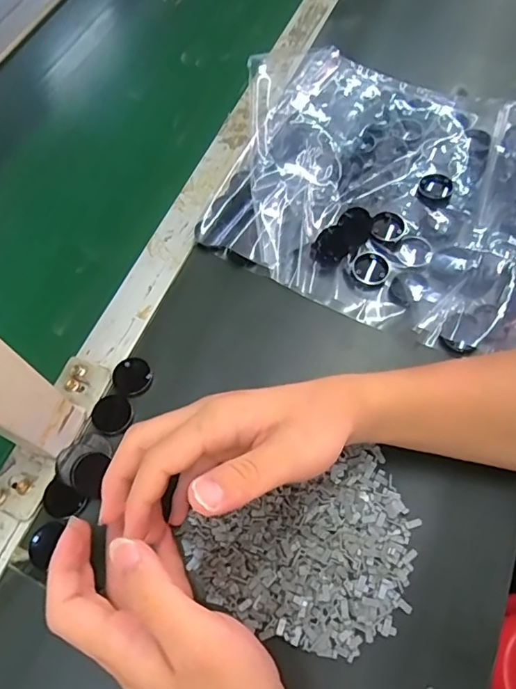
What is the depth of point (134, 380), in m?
0.398
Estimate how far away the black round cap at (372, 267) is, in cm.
43.3
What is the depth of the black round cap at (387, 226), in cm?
44.2
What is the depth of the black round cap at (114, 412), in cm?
38.9
